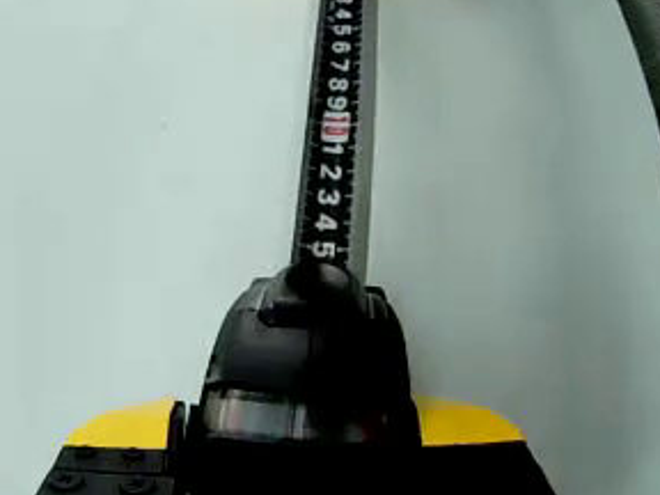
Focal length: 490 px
Depth comparison between the case located at (303, 431) and the blade located at (331, 124): which is farther?
blade
Which sits closer to the camera, point (560, 280) or point (484, 427), in this frame?
point (484, 427)
Calculate the distance from the case located at (303, 431) to the blade located at (331, 124). I need it in cm. No need to be exact.
14
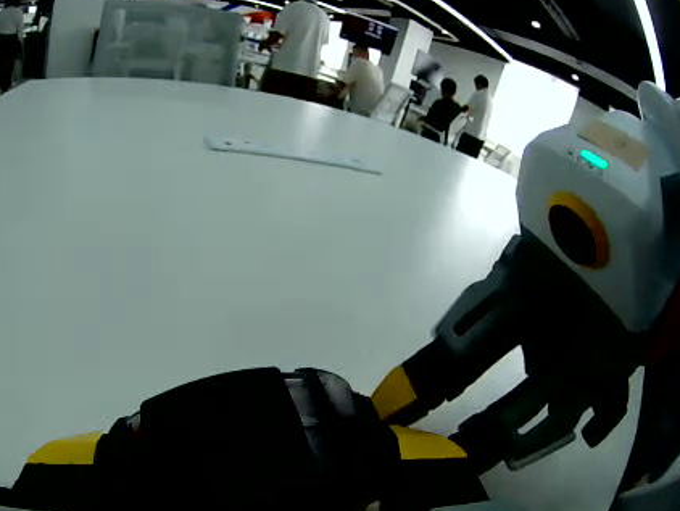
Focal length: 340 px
Depth comparison between point (207, 211) and the white table located at (89, 231): which is farther?
point (207, 211)
Which sits closer to the camera, point (397, 13) or point (489, 199), in this frame?
point (489, 199)
Calculate the distance from point (426, 231) to the white table located at (89, 231). I need it in cm. No need to be exact.
34
